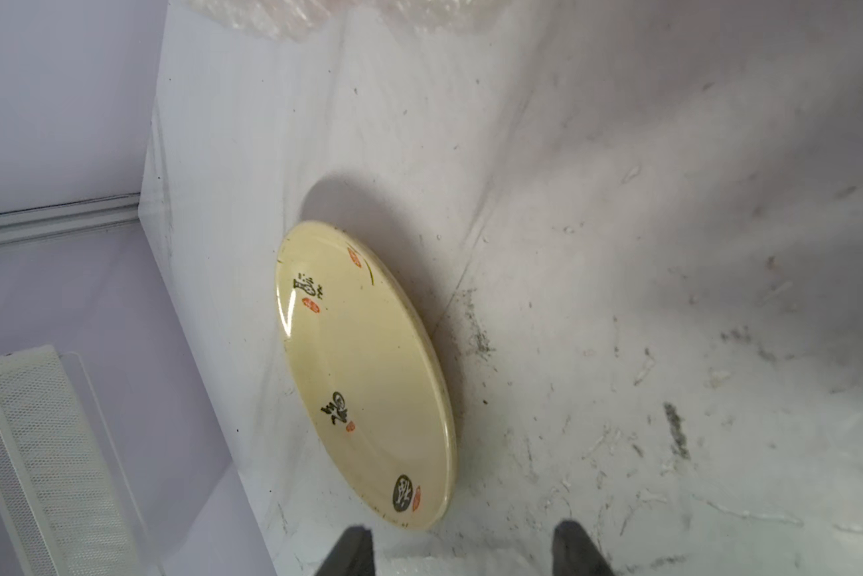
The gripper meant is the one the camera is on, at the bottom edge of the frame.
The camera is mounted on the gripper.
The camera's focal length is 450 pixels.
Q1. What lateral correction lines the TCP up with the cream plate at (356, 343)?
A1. left 5.9 centimetres

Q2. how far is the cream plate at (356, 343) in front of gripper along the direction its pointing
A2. 15.2 centimetres

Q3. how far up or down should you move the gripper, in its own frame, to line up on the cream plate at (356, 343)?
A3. down 4.6 centimetres

